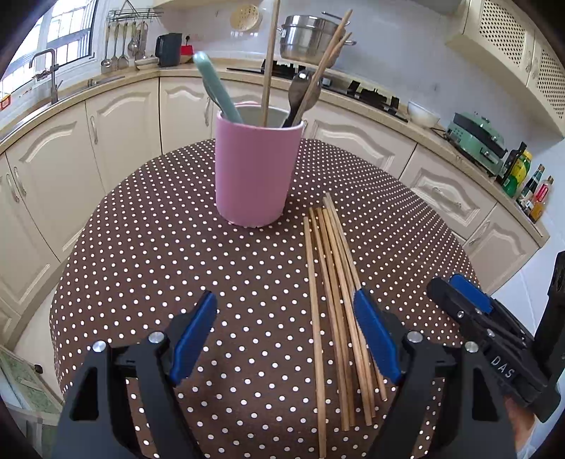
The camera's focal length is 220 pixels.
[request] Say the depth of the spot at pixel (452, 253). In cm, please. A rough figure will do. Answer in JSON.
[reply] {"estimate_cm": 28}
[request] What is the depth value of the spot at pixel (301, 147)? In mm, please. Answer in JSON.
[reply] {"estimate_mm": 396}
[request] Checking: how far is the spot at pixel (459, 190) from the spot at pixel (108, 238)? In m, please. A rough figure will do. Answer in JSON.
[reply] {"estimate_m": 0.93}
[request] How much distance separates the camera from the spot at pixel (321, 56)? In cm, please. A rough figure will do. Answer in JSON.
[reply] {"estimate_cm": 69}
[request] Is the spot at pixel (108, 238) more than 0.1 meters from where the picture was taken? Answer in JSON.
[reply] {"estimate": true}
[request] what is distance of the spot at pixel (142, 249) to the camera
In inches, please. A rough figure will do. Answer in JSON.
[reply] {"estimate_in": 7}
